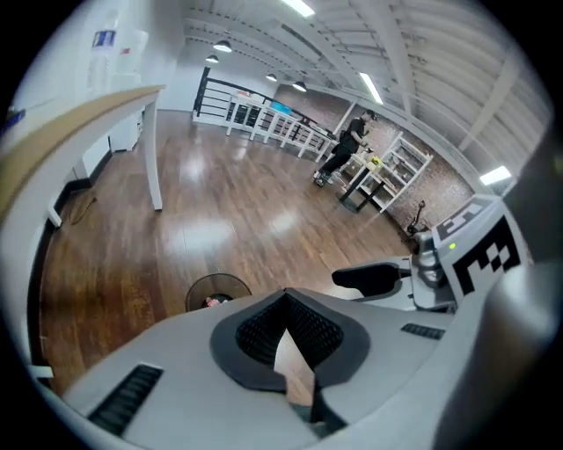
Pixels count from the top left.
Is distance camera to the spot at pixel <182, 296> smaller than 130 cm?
Yes.
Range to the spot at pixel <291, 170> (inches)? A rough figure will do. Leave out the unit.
84
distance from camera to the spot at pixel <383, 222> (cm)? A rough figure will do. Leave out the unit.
269
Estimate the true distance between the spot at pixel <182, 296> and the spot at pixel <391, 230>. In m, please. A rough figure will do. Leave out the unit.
3.65
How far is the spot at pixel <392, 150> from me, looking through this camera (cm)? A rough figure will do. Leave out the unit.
273
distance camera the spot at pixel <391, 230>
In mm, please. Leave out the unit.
2588
